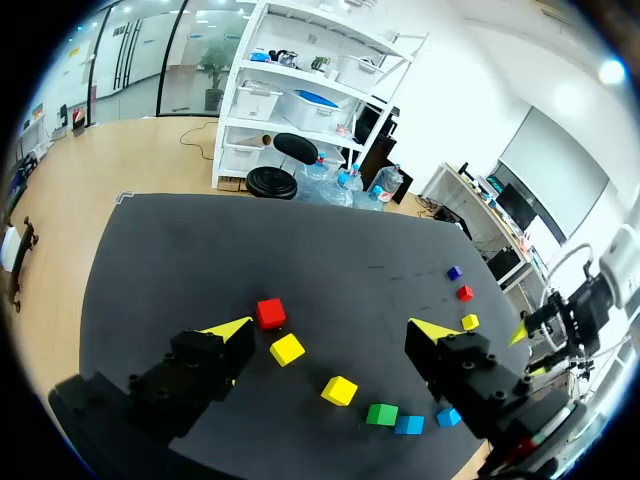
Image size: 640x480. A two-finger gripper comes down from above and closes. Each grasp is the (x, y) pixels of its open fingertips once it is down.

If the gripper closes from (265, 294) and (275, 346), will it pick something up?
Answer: No

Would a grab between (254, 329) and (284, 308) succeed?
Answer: Yes

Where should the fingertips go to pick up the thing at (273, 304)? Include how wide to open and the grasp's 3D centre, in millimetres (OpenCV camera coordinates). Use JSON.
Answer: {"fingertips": [[250, 321], [286, 313]], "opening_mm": 53, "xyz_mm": [-82, 98, 264]}

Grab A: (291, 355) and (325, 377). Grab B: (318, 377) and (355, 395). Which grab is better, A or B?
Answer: B

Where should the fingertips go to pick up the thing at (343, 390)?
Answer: [[308, 397], [359, 392]]

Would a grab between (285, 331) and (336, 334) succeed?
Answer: No

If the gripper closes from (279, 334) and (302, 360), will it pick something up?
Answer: Yes

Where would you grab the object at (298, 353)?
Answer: [[267, 363], [300, 341]]

